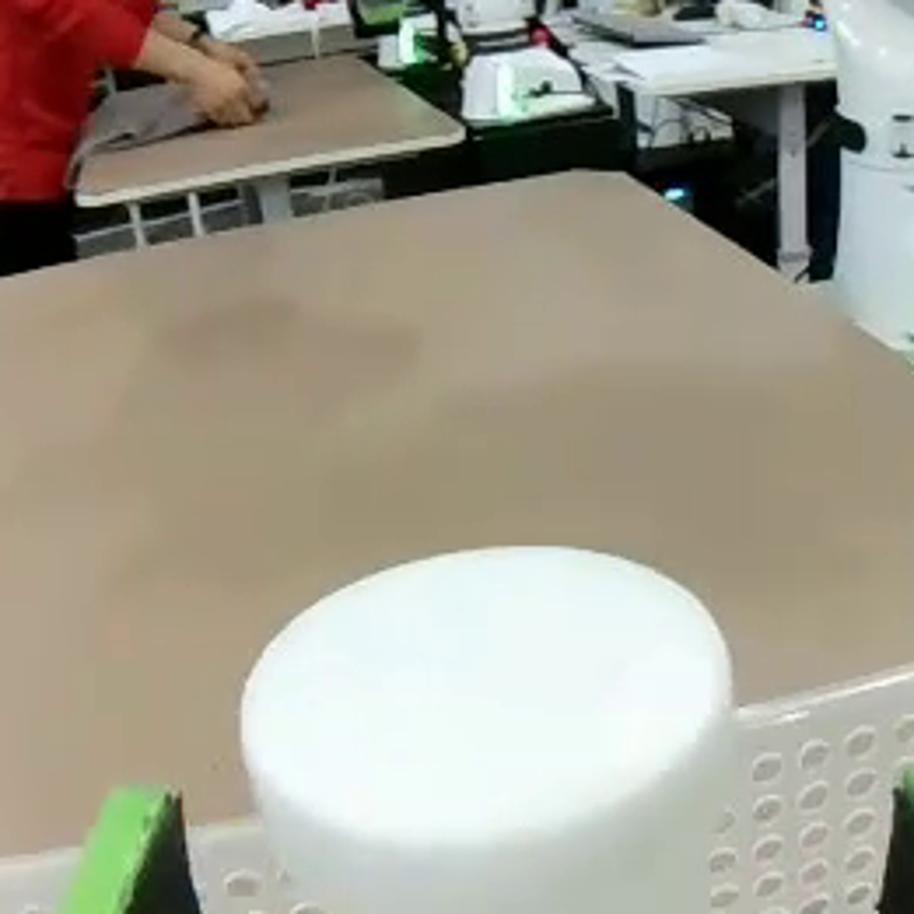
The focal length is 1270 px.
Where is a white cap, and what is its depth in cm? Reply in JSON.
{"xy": [485, 733], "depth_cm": 11.2}
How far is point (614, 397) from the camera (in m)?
0.631
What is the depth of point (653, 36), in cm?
237.0
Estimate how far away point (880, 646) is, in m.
0.416
